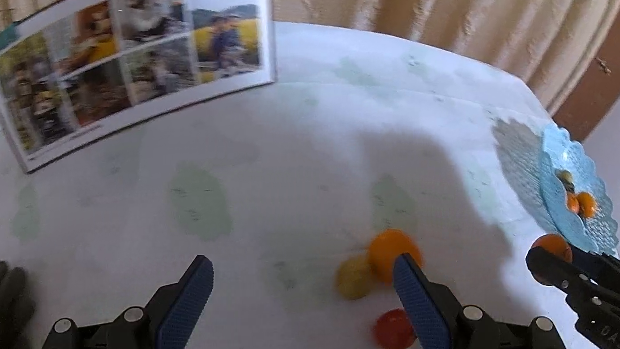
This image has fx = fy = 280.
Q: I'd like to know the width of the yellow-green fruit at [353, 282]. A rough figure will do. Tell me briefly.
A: Best guess: 26 mm.
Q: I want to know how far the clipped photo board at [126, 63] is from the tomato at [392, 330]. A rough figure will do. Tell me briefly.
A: Roughly 290 mm.
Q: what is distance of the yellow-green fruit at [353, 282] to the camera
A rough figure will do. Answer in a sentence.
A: The yellow-green fruit at [353, 282] sits about 162 mm away.
